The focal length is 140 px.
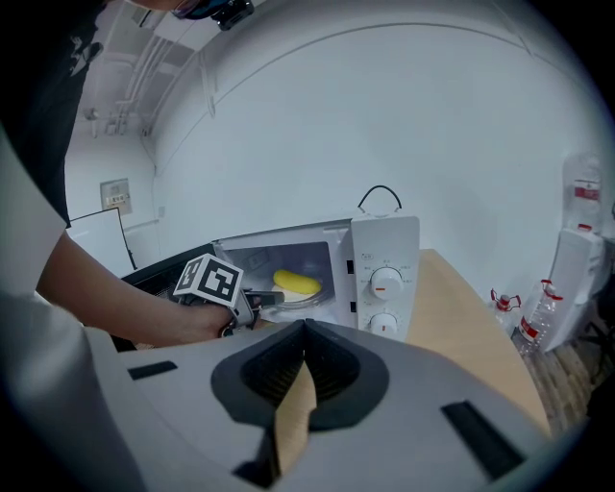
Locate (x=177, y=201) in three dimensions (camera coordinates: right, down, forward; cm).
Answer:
(-148.5, -51.0, 128.8)

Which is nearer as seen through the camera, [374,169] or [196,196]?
[374,169]

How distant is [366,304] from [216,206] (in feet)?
4.004

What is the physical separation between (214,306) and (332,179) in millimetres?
695

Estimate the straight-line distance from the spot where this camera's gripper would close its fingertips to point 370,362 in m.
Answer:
0.064

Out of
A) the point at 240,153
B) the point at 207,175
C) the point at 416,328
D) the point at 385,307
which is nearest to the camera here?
the point at 385,307

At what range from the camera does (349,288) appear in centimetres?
21.6

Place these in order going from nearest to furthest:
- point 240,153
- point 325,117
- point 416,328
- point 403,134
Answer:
point 416,328 → point 403,134 → point 325,117 → point 240,153

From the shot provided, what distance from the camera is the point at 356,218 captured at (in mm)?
168

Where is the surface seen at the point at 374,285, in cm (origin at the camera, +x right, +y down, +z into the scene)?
(7.6, 4.6, 15.4)

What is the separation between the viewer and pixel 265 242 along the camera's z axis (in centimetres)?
25.7

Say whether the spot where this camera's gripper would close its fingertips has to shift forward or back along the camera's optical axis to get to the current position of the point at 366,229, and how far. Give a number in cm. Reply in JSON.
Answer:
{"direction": "forward", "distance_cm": 4.6}

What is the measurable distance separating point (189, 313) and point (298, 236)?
0.188 meters

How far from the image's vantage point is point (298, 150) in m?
0.684

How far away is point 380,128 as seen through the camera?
0.513 meters

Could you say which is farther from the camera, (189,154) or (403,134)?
(189,154)

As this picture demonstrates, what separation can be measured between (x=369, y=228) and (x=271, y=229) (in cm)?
15.8

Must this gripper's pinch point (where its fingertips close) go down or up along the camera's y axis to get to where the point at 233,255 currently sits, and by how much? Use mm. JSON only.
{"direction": "up", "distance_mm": 30}

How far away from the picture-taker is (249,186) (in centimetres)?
85.7

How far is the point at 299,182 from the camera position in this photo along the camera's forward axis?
73.4 centimetres

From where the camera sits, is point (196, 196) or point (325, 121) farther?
point (196, 196)

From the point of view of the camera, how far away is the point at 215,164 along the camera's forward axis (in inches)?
36.24

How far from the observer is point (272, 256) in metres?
0.532

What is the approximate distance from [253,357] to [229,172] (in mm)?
1140

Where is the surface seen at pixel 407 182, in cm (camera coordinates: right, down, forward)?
(45.1, -28.8, 54.7)

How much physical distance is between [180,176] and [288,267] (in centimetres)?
165.3

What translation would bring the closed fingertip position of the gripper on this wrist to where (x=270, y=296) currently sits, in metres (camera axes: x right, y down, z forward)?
(-0.062, 0.041, 0.150)
